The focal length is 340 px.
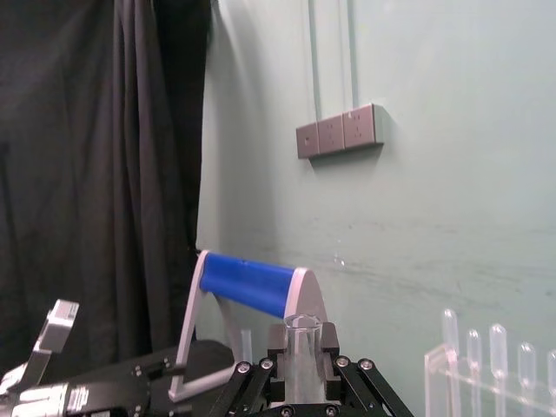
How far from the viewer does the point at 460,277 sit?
0.662 metres

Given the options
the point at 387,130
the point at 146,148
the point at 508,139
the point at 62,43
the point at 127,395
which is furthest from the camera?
the point at 62,43

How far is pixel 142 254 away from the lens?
1.065 metres

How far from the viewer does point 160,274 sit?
0.977 m

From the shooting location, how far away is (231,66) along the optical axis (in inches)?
50.08

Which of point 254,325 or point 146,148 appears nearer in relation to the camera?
point 146,148

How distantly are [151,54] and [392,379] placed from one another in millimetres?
1120

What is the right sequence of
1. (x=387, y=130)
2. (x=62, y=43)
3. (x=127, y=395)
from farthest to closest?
(x=62, y=43), (x=387, y=130), (x=127, y=395)

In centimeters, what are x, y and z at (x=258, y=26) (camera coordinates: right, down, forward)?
(-7.6, -62.3, 112.9)

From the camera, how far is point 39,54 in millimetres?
1103

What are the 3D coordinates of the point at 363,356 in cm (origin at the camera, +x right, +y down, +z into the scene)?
(20.7, 36.0, 85.9)

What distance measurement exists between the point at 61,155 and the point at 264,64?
74.3 cm

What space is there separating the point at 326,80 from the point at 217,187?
2.192 feet

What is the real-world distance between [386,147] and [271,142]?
0.432m

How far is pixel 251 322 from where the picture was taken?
122.5cm

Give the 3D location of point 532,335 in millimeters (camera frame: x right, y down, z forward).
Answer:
(425, 207, 574)

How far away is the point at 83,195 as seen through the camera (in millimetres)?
1162

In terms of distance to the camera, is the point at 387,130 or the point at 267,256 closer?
the point at 387,130

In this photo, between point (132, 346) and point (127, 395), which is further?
point (132, 346)

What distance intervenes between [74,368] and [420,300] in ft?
3.728

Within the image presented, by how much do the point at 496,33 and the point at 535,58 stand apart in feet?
0.277

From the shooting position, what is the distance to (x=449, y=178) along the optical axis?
0.673 meters

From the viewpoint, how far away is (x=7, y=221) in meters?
1.075
